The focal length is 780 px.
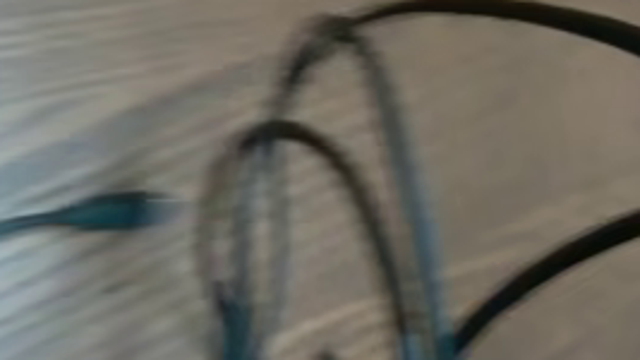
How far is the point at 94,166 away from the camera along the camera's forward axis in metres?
0.301

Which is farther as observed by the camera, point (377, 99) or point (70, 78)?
point (377, 99)

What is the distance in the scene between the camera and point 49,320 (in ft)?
0.914

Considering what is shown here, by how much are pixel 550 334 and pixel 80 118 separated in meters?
0.277

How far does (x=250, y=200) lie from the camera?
0.341 meters

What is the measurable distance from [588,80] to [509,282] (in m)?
0.151

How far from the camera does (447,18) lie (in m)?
0.436

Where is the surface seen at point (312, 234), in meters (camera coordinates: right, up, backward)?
(-0.004, -0.025, -0.356)

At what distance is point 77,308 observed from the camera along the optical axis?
0.286m

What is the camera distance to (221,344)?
1.045ft

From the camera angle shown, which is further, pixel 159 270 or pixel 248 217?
pixel 248 217

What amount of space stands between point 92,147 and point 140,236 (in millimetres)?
40

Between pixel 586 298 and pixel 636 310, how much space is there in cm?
4.5

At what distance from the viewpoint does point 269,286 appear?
338 mm

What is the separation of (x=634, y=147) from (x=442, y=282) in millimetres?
190

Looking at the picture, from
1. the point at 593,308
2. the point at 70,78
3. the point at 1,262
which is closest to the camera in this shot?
the point at 1,262

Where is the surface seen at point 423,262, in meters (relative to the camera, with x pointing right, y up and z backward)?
(0.049, -0.041, -0.392)

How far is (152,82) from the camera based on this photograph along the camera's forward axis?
0.323 m

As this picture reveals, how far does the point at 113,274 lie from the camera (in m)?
0.297

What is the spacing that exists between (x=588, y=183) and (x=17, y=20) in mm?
337

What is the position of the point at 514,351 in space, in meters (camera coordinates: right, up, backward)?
(0.099, -0.089, -0.416)

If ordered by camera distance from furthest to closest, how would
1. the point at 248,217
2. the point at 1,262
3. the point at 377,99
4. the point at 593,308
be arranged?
the point at 593,308 > the point at 377,99 > the point at 248,217 > the point at 1,262

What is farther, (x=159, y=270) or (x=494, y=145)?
(x=494, y=145)
